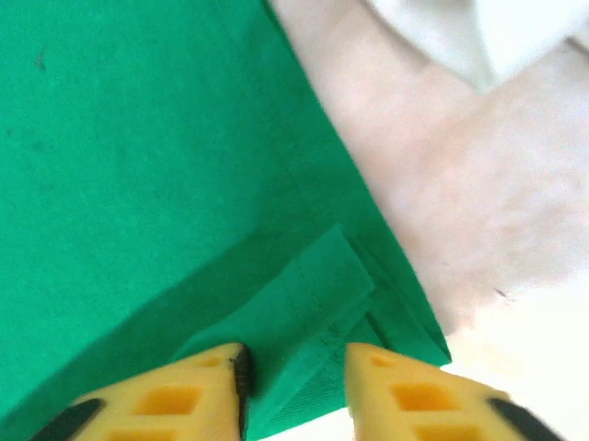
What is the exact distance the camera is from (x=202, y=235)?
0.128m

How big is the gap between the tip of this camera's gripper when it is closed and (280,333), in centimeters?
1.2

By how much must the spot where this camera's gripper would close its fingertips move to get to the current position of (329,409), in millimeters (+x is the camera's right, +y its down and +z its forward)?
(10, 22, 18)

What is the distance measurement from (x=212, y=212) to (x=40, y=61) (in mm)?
90

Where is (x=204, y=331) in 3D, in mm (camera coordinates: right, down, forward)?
(-30, 36, 121)

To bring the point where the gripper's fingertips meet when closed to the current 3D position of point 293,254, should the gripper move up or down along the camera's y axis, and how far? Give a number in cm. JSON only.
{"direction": "up", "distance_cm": 2.5}

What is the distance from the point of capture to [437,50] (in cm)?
8.4

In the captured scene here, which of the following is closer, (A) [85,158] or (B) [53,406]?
(A) [85,158]

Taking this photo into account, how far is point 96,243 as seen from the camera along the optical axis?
0.141m

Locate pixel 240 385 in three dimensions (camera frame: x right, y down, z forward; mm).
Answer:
(-12, 36, 82)

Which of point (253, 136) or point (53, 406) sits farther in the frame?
point (53, 406)

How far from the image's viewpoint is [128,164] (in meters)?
0.132

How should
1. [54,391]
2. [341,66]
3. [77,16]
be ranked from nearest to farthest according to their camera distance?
[341,66] → [77,16] → [54,391]

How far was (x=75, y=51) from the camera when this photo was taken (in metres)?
0.132

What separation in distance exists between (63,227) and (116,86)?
60 mm

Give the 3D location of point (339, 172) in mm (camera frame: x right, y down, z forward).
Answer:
(14, -16, 113)

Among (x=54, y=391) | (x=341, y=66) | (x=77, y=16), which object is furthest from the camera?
(x=54, y=391)

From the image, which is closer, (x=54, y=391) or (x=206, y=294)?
(x=206, y=294)

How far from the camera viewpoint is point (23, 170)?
0.478 ft

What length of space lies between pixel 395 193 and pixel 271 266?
0.047 m

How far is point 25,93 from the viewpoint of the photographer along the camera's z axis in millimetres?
140

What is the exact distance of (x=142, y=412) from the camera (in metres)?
0.064

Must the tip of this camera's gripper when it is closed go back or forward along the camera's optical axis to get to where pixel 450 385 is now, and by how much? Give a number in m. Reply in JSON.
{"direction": "back", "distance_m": 0.025}

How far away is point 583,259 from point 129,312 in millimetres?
152

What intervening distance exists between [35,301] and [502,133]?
0.611 ft

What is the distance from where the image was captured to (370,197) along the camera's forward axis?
0.111 m
